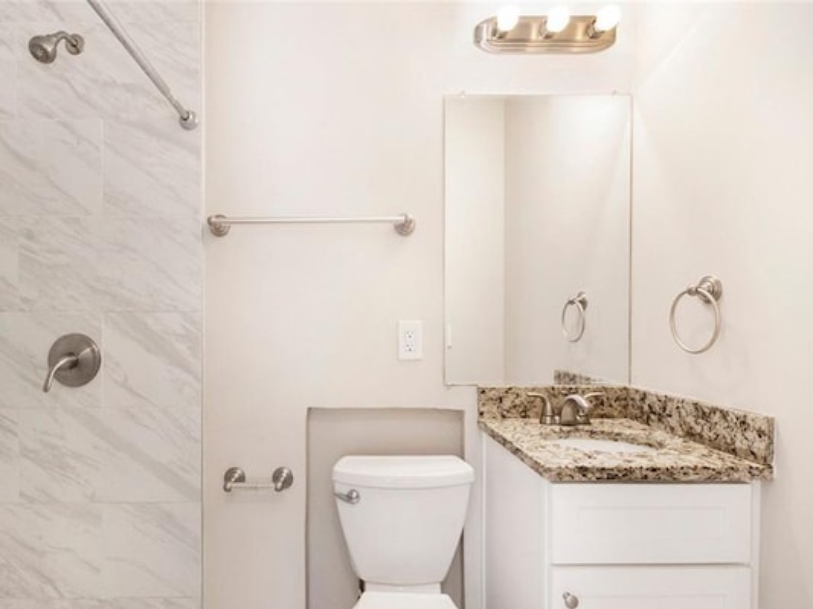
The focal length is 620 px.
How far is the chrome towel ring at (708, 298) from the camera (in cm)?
153.4
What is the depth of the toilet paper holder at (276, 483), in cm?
186.7
